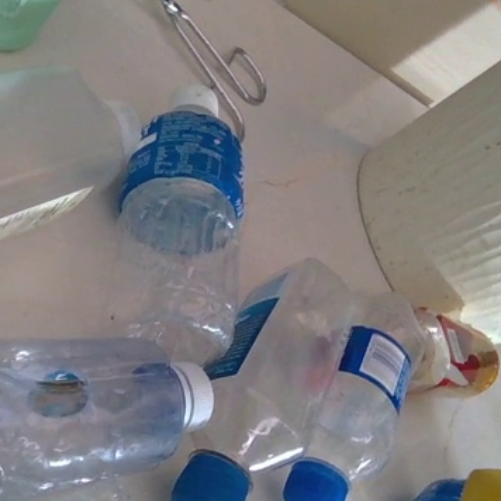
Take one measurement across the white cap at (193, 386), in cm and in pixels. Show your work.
Physical size ≈ 2.7 cm
Edges: (189, 363), (202, 427)
Size in the image = sqrt((202 - 189)^2 + (427 - 363)^2) = 65 px
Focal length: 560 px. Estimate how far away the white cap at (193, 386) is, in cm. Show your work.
Depth = focal length * physical size / size in the image = 560 * 2.7 / 65 = 23.3 cm
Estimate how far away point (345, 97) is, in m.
0.562
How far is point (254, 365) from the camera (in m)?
0.261
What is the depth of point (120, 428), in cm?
20.0
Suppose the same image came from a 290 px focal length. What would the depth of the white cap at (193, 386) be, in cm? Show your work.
Depth = focal length * physical size / size in the image = 290 * 2.7 / 65 = 12.0 cm
